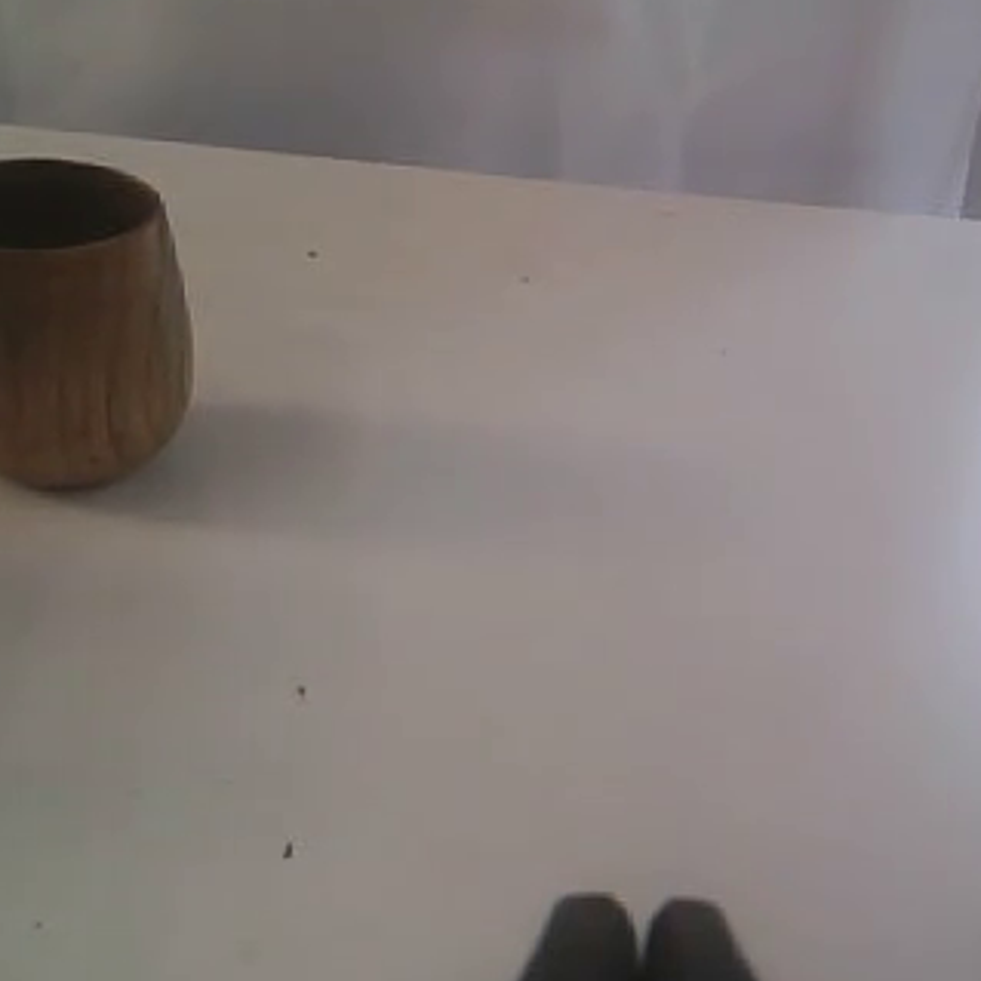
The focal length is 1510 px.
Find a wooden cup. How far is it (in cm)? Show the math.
Position in the image: (50, 318)
Edge pixels: (43, 160), (57, 489)
Apparent size = √((57 − 43)² + (489 − 160)²) = 329 px
Actual size ≈ 9.7 cm
Depth = focal length × actual size / apparent size = 1510 × 9.7 / 329 = 44.5 cm
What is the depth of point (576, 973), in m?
0.10
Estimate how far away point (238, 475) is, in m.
0.47
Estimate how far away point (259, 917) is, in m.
0.33
